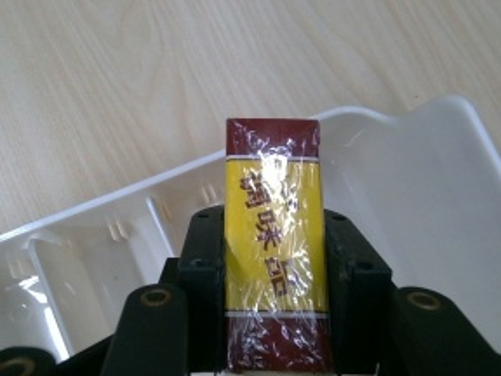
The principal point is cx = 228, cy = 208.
Identify the packet and give its position relative to the camera as x, y, z in centimeters, using the axes x right, y up, z backward. (1.0, -2.4, -8.0)
